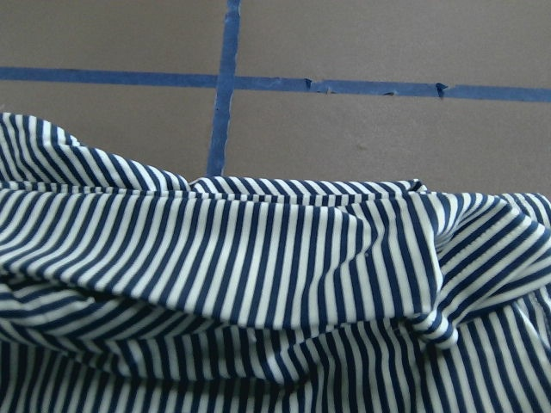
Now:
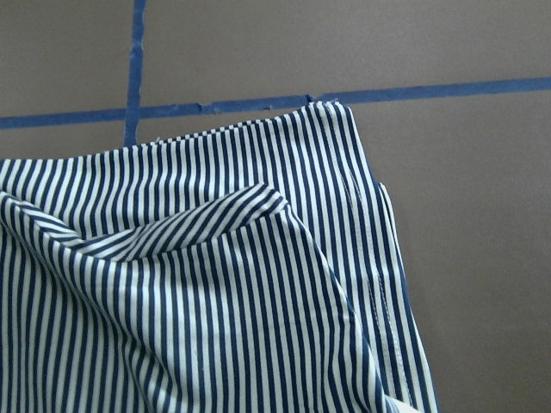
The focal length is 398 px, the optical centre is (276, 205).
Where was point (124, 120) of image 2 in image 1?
[215, 88]
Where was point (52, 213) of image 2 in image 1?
moved
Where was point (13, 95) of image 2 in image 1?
[79, 46]
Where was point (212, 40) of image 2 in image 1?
[321, 15]
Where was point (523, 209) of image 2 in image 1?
out of view
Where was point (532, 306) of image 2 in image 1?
out of view
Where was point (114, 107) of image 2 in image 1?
[204, 72]
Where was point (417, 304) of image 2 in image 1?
out of view
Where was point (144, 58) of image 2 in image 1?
[241, 24]
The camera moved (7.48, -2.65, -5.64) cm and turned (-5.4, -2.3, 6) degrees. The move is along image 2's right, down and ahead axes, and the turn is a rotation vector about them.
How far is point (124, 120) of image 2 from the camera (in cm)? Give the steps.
Match in image 1: (215, 88)
Lens distortion: small
Without the rotation = (215, 88) rotated by (5.4, 2.3, -6) degrees = (215, 53)
Shift in x = 215 - 124 = 91 px
Pixels from centre = 215 - 276 = -61 px
Depth = (focal length * move right - pixels from centre * move ahead) / shift = (398 * 7.48 - (-61) * (-5.64)) / 91 = (2977.04 - 344.04) / 91 = 2633 / 91 = 28.9 cm
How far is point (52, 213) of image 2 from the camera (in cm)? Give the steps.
Match in image 1: it moved, so can't triangulate
Depth by eye: about 25.5 cm
